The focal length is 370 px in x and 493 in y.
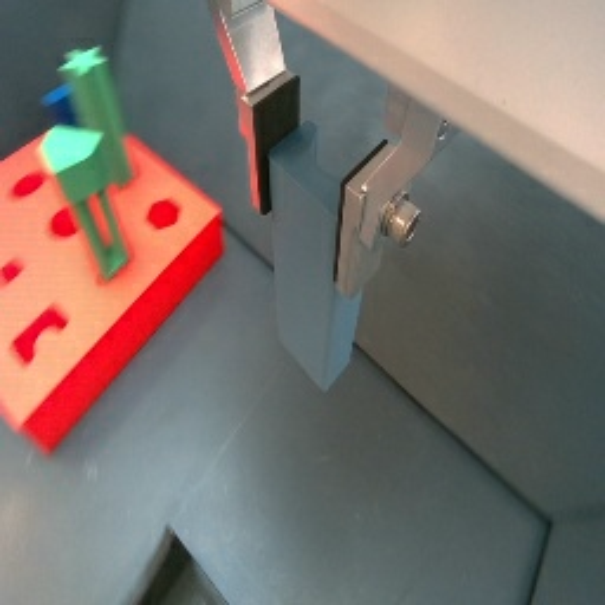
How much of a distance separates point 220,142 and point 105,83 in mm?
134

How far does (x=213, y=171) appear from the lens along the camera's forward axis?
448 millimetres

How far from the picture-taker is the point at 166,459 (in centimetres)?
32.4

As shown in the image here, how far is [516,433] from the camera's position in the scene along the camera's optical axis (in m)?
0.32

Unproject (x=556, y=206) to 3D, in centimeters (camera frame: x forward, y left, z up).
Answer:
(29.6, -21.2, 5.8)

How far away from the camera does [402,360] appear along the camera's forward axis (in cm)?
35.8

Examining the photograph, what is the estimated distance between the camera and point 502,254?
1.033ft

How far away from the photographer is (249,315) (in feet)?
1.30

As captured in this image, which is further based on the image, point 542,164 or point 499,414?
point 499,414

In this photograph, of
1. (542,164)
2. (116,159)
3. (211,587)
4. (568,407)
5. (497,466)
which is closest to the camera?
(542,164)

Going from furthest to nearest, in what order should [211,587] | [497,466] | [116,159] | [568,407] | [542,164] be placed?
[116,159] → [497,466] → [568,407] → [211,587] → [542,164]

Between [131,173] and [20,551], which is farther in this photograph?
[131,173]

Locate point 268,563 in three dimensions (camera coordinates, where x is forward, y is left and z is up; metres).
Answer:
(0.292, 0.022, -0.156)

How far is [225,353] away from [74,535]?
16.8cm

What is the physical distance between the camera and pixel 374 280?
0.37 metres

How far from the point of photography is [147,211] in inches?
15.21

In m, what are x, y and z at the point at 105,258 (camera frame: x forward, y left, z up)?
(0.331, 0.172, 0.030)

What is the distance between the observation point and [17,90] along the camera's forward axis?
0.44 metres

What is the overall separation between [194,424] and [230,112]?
10.60 inches

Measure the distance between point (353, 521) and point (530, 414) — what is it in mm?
166

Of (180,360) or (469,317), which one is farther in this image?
(180,360)

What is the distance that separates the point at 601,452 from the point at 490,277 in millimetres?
132

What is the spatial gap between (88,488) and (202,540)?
4.08 inches
